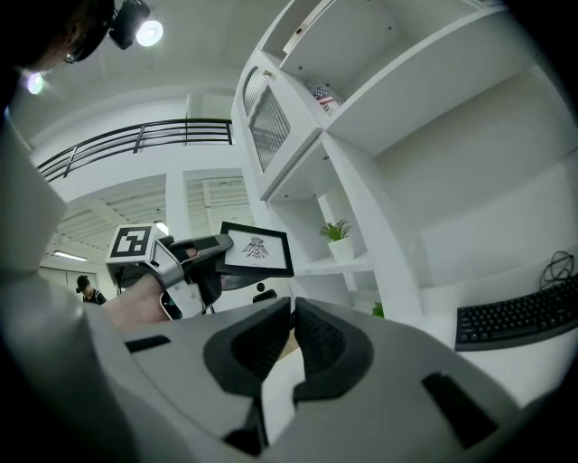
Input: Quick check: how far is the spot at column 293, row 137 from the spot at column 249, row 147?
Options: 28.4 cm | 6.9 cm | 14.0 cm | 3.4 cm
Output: 28.4 cm
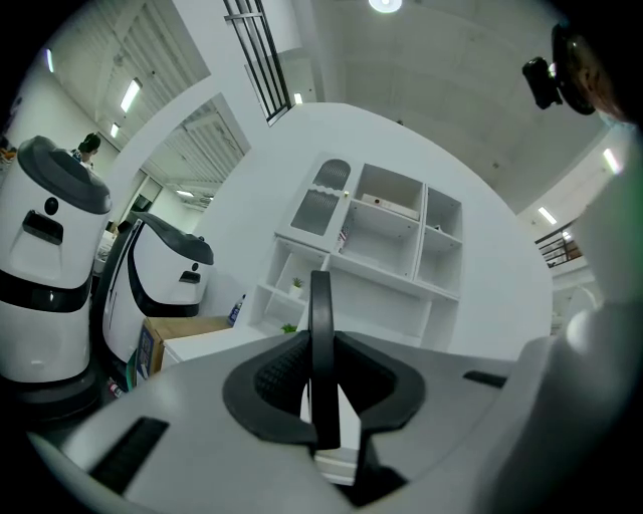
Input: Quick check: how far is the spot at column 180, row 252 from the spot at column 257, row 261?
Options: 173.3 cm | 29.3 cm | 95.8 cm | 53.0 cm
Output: 53.0 cm
